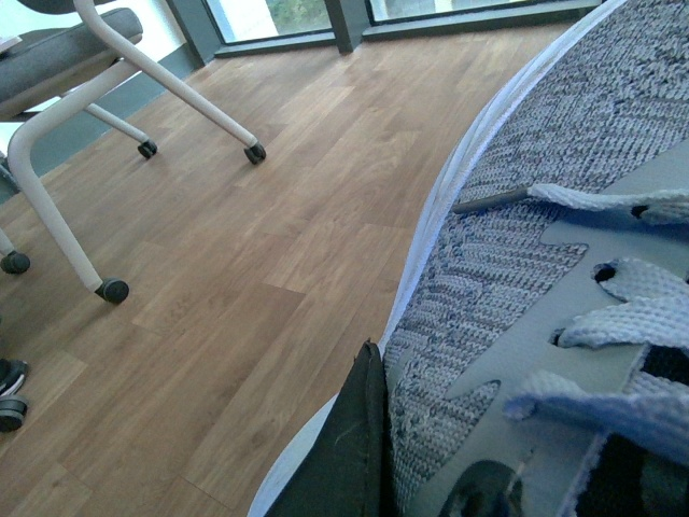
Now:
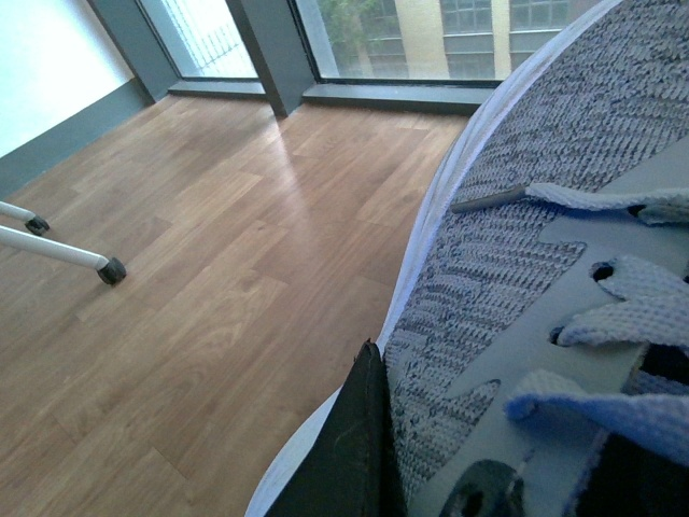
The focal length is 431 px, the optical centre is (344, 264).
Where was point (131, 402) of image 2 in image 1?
[131, 402]
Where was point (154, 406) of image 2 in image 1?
[153, 407]
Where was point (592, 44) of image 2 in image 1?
on the gripper
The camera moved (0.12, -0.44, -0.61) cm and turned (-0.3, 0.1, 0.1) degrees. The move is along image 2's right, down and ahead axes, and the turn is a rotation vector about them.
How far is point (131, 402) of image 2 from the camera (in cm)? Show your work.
Same point in image 1: (131, 402)
Lens distortion: small
With the camera's turn undone = (131, 402) rotated by (0.3, -0.1, -0.1) degrees = (131, 400)
Disparity in y = 400 - 402 = -2 px, too small to triangulate
Depth by eye ≈ 72.7 cm
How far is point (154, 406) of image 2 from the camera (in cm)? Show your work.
Same point in image 1: (153, 407)
Lens distortion: small
With the camera's turn undone = (153, 407) rotated by (0.3, -0.1, -0.1) degrees = (153, 405)
Disparity in x = 153 - 154 = -1 px, too small to triangulate
Depth by eye ≈ 70.4 cm
